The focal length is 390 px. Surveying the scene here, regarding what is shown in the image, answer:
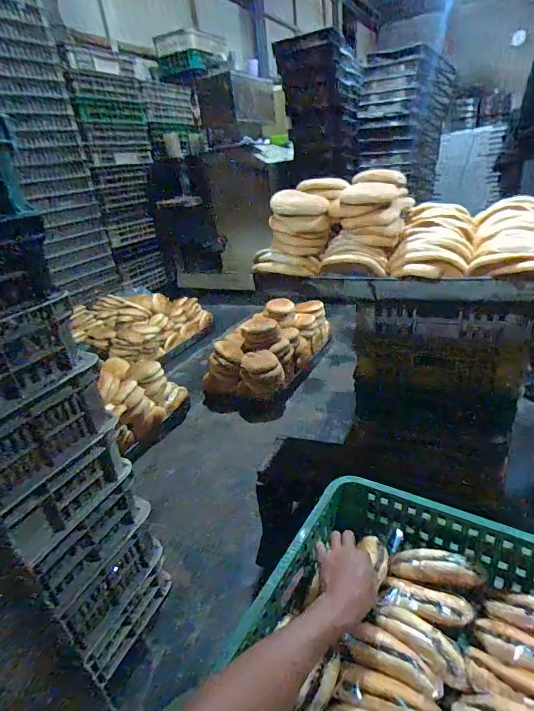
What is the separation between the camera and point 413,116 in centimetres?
238.4

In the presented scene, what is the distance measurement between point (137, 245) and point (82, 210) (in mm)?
446

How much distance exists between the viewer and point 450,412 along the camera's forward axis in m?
0.98

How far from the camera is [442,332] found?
37.32 inches

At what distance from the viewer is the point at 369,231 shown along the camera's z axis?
916 mm

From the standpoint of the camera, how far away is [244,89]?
2350 mm

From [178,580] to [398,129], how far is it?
265.3cm

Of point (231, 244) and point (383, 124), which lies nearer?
point (383, 124)

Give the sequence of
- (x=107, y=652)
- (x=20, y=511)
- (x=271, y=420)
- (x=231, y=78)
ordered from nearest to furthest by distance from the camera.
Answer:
(x=20, y=511) → (x=107, y=652) → (x=271, y=420) → (x=231, y=78)

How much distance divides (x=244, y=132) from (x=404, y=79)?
974 mm

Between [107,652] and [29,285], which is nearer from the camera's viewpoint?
[29,285]

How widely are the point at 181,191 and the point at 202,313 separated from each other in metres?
0.89

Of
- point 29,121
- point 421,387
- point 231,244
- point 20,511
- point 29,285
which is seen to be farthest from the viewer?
point 231,244

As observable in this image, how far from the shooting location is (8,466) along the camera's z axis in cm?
58.6

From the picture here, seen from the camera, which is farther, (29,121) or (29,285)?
(29,121)

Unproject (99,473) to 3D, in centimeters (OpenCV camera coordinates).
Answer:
(-32.0, 22.7, 74.6)

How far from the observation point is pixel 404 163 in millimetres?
2357

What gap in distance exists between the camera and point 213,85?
2.20 metres

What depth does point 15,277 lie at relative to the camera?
0.53 m

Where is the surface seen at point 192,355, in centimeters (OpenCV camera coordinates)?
(-45.7, -0.1, 239.3)

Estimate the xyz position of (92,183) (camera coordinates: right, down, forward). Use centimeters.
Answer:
(-103.6, -102.0, 232.8)

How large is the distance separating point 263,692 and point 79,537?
1.564 ft

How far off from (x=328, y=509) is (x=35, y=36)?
109.93 inches
